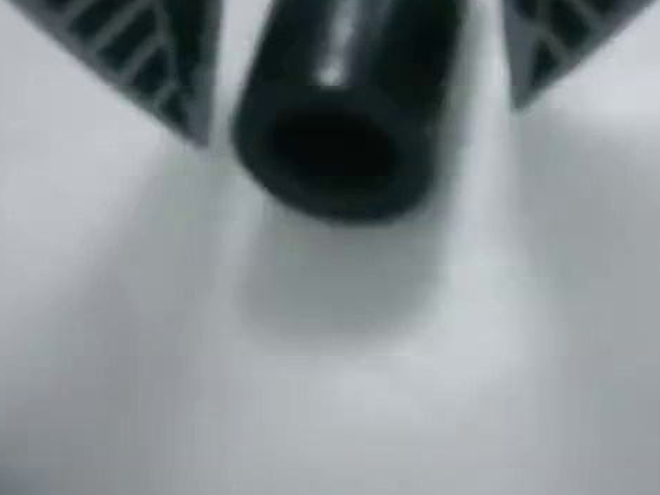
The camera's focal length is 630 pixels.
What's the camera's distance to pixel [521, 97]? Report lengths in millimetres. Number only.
92
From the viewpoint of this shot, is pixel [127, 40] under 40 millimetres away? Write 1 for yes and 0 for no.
0
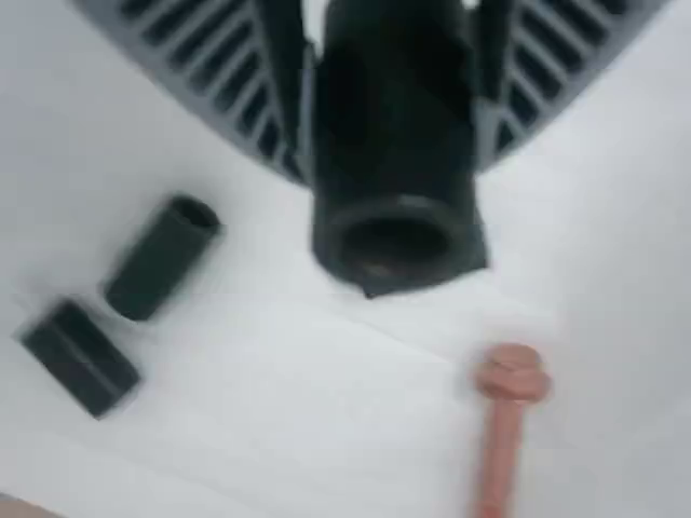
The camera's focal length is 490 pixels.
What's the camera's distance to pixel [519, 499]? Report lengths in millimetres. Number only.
215
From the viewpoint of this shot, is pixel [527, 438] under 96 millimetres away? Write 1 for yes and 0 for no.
0
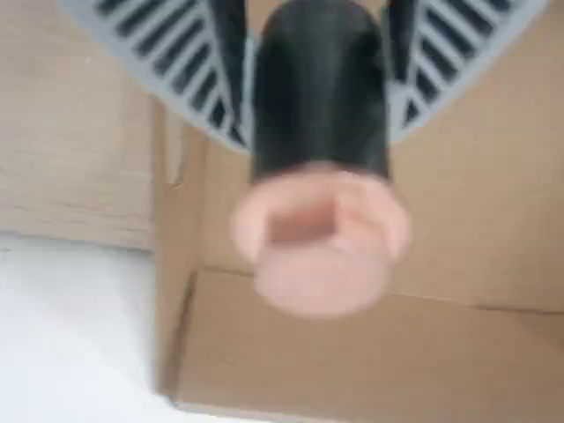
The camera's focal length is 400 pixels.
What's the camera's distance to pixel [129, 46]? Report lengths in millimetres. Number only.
92
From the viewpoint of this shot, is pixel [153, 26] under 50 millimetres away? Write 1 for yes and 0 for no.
0
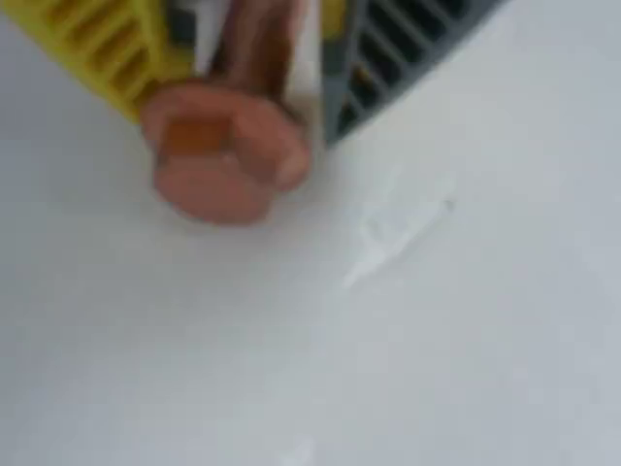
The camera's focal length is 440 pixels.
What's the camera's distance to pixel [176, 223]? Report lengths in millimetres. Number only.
129
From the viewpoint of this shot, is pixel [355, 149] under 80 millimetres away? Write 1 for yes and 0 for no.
0
